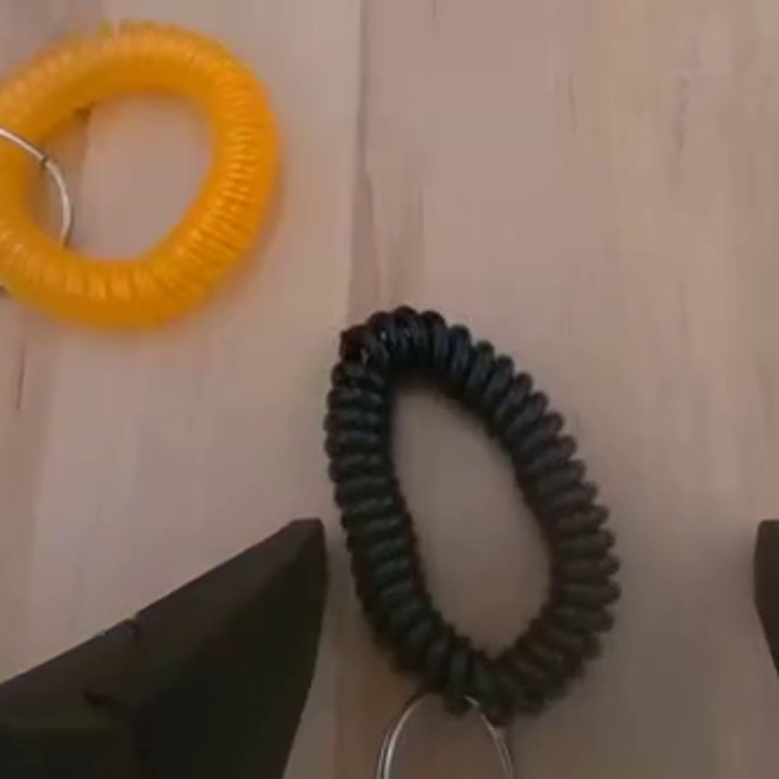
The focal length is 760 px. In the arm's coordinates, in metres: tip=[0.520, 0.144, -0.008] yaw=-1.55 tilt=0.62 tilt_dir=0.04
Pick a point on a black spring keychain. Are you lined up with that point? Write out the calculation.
Black spring keychain: pixel (473, 520)
Spot straight below the gripper: (546, 553)
Error right in the picture ≈ -0.011 m
Error up in the picture ≈ 0.004 m
Picture right, in the arm's axes = (cos(yaw), sin(yaw)) = (cos(-1.55), sin(-1.55)) = (0.021, -1.000)
Picture up, in the arm's axes = (-sin(yaw), cos(yaw)) = (1.000, 0.021)
Move = error right × picture right + error up × picture up = -0.011 × (0.021, -1.000) + 0.004 × (1.000, 0.021) = (0.004, 0.011) m
Target = tip + move = (0.520, 0.144) + (0.004, 0.011) = (0.524, 0.155) m
Distance to move = √(0.004² + 0.011²) = 0.012 m
Lined up (within 0.02 m)? 0.012 < 0.02, so yes
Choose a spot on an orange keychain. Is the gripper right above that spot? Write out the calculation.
Orange keychain: pixel (115, 171)
Spot straight below the gripper: (546, 553)
Error right in the picture ≈ -0.068 m
Error up in the picture ≈ 0.059 m
Picture right, in the arm's axes = (cos(yaw), sin(yaw)) = (cos(-1.55), sin(-1.55)) = (0.021, -1.000)
Picture up, in the arm's axes = (-sin(yaw), cos(yaw)) = (1.000, 0.021)
Move = error right × picture right + error up × picture up = -0.068 × (0.021, -1.000) + 0.059 × (1.000, 0.021) = (0.058, 0.069) m
Target = tip + move = (0.520, 0.144) + (0.058, 0.069) = (0.578, 0.213) m
Distance to move = √(0.058² + 0.069²) = 0.090 m
Lined up (within 0.02 m)? 0.090 ≥ 0.02, so no
